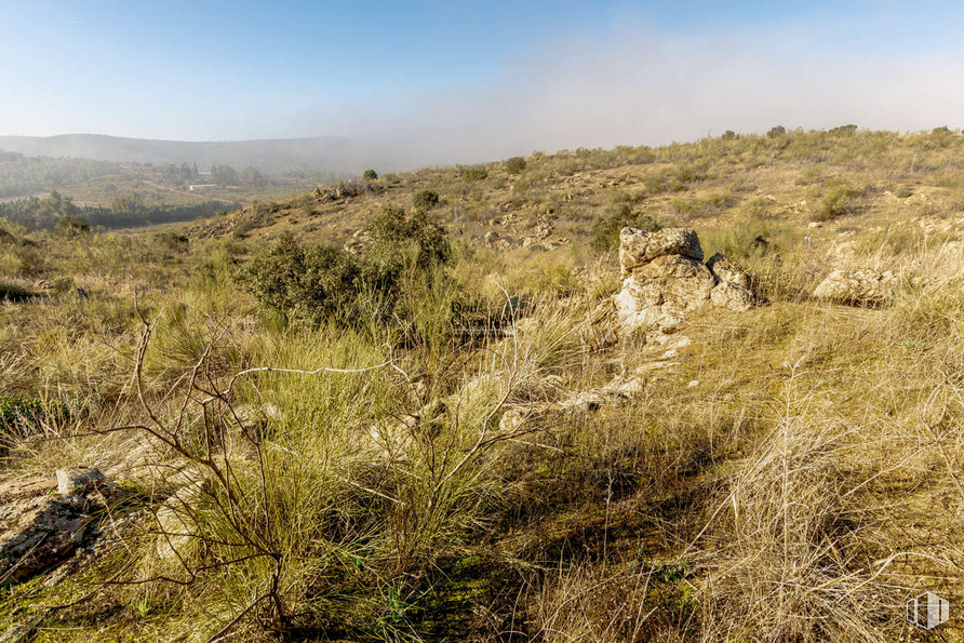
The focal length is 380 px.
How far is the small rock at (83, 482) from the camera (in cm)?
168.2
